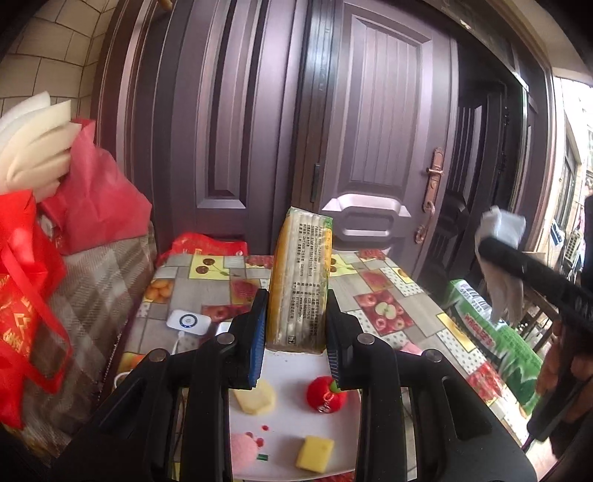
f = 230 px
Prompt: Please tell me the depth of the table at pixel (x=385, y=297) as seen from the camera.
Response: The table at pixel (x=385, y=297) sits 629 mm from the camera.

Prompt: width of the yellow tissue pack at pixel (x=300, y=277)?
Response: The estimated width of the yellow tissue pack at pixel (x=300, y=277) is 28 mm.

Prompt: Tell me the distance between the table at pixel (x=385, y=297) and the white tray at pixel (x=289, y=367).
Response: The distance from the table at pixel (x=385, y=297) to the white tray at pixel (x=289, y=367) is 373 mm.

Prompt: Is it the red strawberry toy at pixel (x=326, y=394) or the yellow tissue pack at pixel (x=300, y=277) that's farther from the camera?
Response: When the red strawberry toy at pixel (x=326, y=394) and the yellow tissue pack at pixel (x=300, y=277) are compared by camera distance, the farther is the red strawberry toy.

